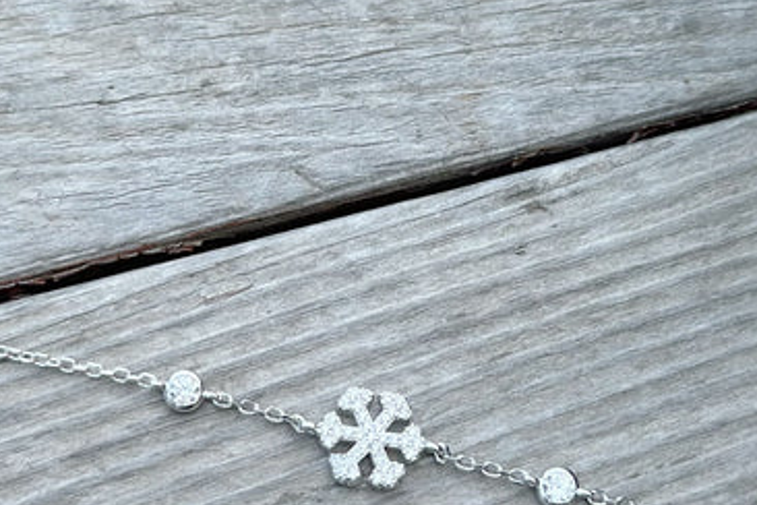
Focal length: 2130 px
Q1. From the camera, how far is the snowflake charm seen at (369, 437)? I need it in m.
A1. Approximately 0.203 metres.

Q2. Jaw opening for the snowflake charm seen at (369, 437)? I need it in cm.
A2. Approximately 1.0 centimetres.

